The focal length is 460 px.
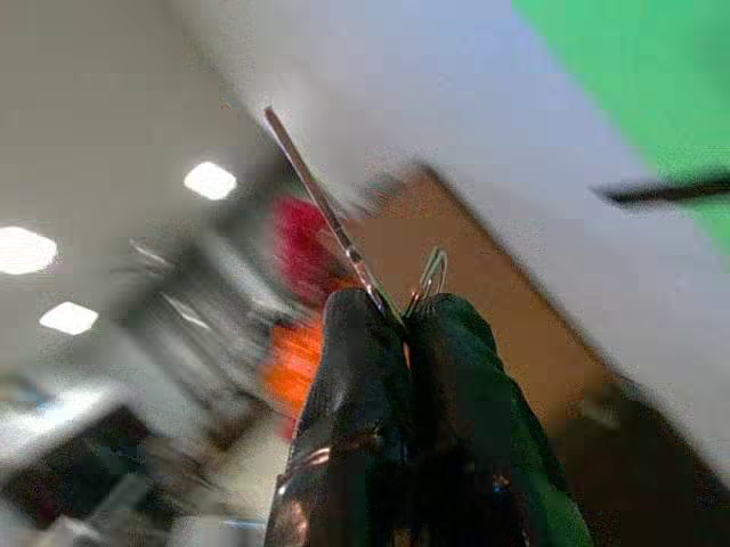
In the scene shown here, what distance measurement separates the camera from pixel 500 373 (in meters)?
0.069

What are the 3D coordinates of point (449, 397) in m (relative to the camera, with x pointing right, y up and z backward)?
(0.012, -0.018, -0.064)

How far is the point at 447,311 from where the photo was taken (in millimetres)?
86

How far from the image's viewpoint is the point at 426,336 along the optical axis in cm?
8.0

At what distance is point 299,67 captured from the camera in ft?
2.940

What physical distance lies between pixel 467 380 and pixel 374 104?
0.785 m

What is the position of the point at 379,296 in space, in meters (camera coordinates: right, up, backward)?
(0.003, -0.005, -0.090)

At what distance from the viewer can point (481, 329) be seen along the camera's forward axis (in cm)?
8.5

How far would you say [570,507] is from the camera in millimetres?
61

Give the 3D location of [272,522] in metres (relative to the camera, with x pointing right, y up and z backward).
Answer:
(-0.012, -0.034, -0.062)

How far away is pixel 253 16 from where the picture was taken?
89.4 cm

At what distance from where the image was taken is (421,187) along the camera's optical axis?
2.263 ft

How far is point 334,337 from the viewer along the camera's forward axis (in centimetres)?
7.6
